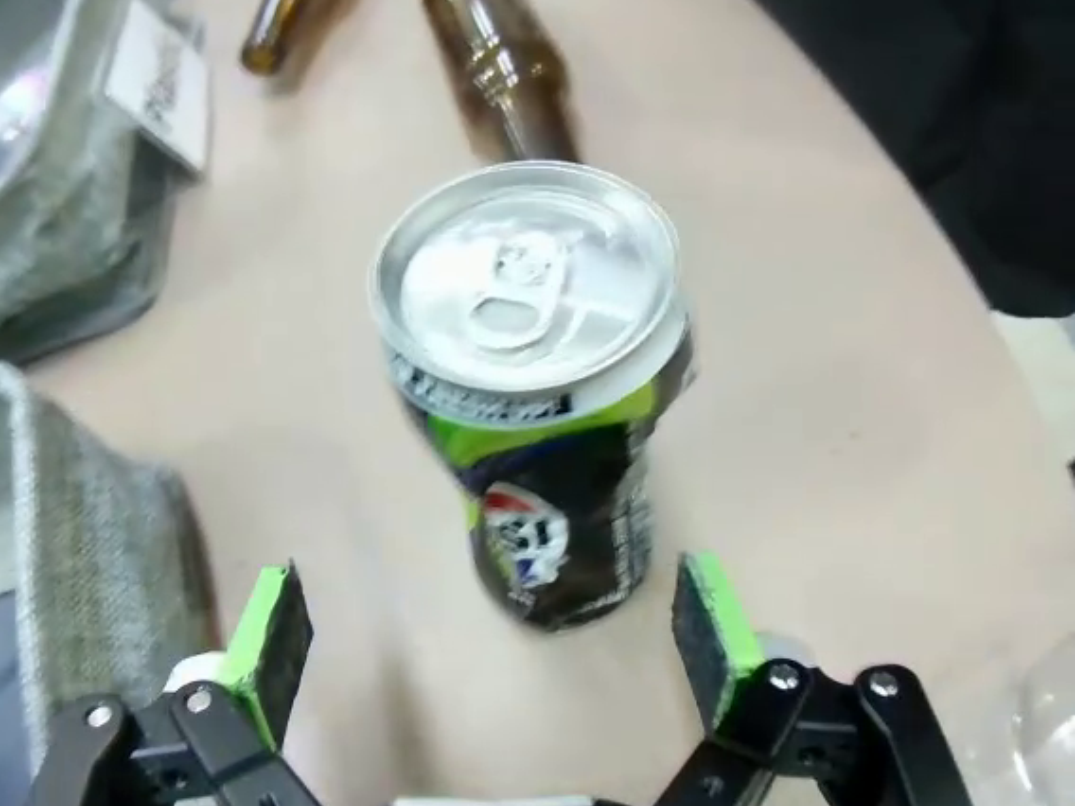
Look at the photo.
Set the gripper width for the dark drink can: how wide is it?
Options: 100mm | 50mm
50mm
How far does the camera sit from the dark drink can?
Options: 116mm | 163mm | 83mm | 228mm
116mm
